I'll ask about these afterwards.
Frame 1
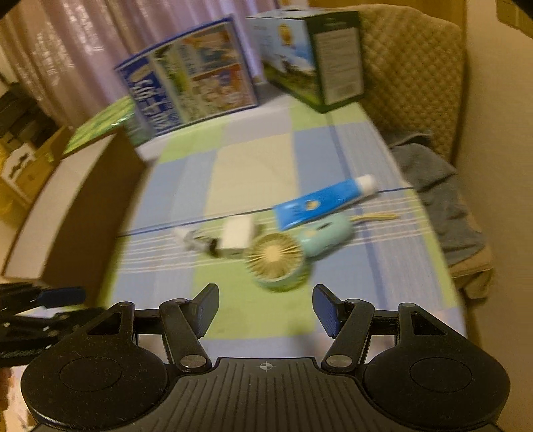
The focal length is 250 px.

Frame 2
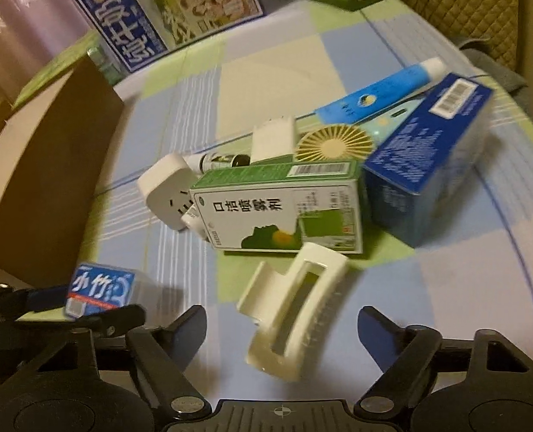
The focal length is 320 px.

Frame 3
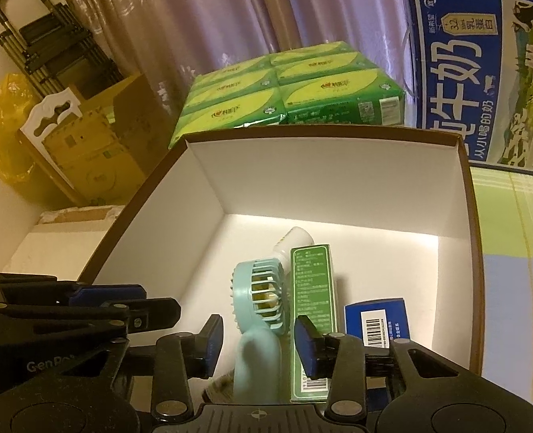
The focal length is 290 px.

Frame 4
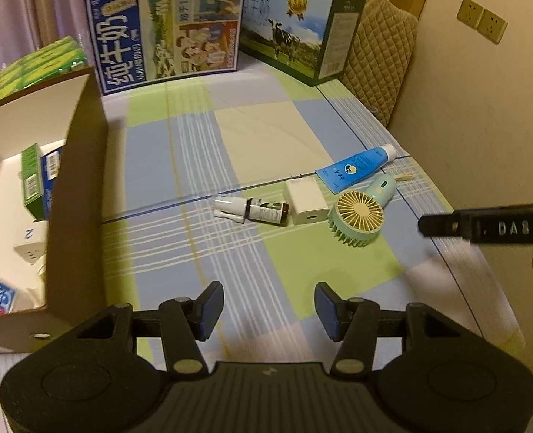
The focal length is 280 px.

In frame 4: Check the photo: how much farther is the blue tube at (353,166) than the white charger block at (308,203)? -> By about 7.3 centimeters.
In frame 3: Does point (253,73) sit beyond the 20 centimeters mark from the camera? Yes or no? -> Yes.
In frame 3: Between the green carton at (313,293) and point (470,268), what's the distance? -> About 10.4 centimeters, straight-line.
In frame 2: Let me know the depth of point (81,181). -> 35.7 centimeters or so.
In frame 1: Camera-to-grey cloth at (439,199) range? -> It's roughly 55.0 centimeters from the lens.
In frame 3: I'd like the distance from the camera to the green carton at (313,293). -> The camera is 19.5 centimeters from the green carton at (313,293).
